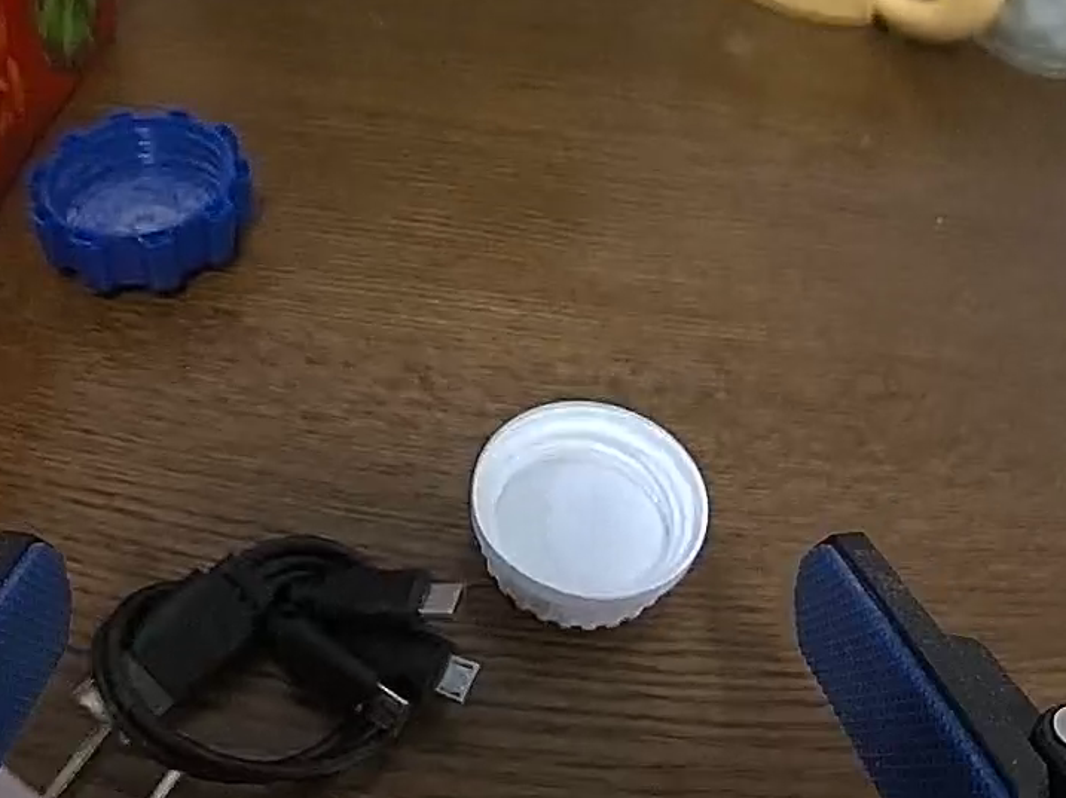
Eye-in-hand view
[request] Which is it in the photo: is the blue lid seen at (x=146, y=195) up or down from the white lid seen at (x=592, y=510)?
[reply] up
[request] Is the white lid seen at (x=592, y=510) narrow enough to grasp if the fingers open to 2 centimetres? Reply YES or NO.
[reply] NO
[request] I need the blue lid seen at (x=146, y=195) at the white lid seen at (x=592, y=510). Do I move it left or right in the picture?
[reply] right
